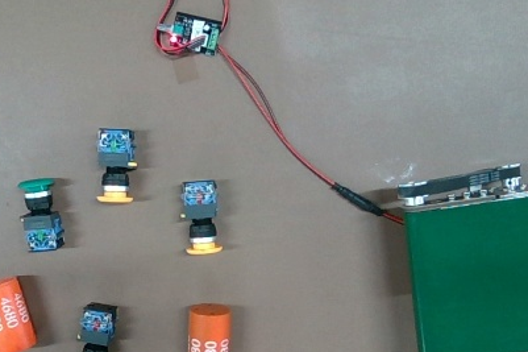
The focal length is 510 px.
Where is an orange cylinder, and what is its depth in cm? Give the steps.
Position in the image: (210, 321)
Endpoints: (189, 344), (228, 345)
Apparent size = sqrt((228 - 189)^2 + (345 - 344)^2) = 39 px
True size ≈ 4.2 cm
Distance from the camera = focal length * true size / apparent size = 510 * 4.2 / 39 = 54.9 cm
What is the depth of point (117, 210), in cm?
57.5
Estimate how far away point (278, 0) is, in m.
0.523
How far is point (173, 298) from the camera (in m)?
0.583
